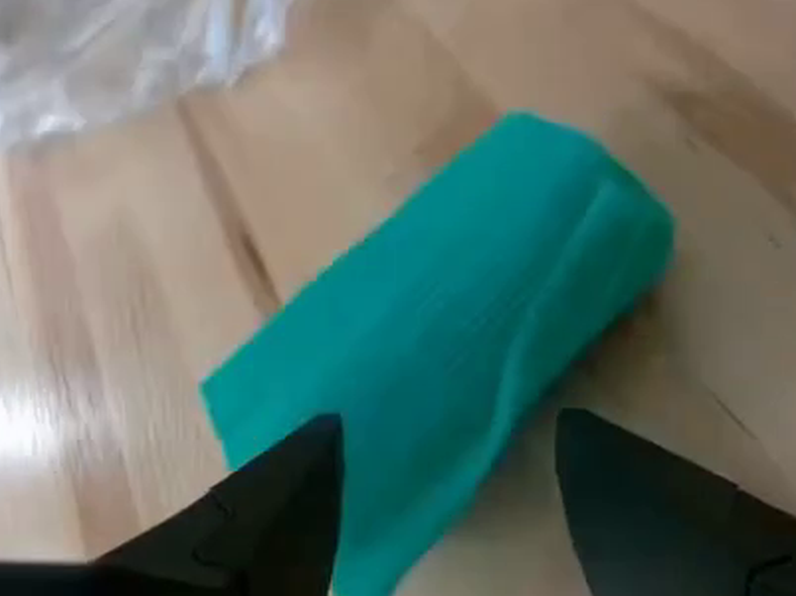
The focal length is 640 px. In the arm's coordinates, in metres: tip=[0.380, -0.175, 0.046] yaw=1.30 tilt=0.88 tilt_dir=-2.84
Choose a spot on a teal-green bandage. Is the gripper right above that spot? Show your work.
Teal-green bandage: at (422, 343)
Spot straight below the gripper: (513, 460)
Error right in the picture ≈ -0.014 m
Error up in the picture ≈ 0.025 m
Picture right, in the arm's axes = (cos(yaw), sin(yaw)) = (cos(1.30), sin(1.30)) = (0.267, 0.964)
Picture up, in the arm's axes = (-sin(yaw), cos(yaw)) = (-0.964, 0.267)
Move = error right × picture right + error up × picture up = -0.014 × (0.267, 0.964) + 0.025 × (-0.964, 0.267) = (-0.028, -0.007) m
New position = tip + move = (0.380, -0.175) + (-0.028, -0.007) = (0.352, -0.182) m
Length of the move = √((-0.028)² + (-0.007)²) = 0.029 m
Lined up (within 0.02 m)? 0.029 ≥ 0.02, so no
